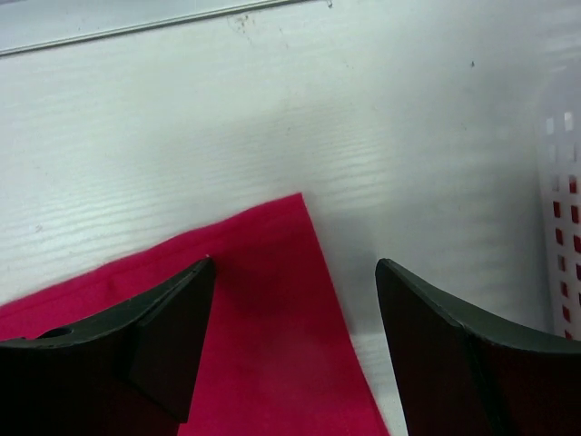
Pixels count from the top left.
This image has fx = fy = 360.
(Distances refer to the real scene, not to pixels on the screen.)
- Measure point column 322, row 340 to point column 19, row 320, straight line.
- 140 millimetres
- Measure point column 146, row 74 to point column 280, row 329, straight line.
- 127 millimetres
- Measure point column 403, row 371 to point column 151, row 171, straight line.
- 128 millimetres
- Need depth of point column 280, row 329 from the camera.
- 164 millimetres
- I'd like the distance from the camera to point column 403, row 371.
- 113 millimetres
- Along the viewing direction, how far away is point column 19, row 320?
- 162 millimetres
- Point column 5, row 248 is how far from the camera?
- 159 millimetres
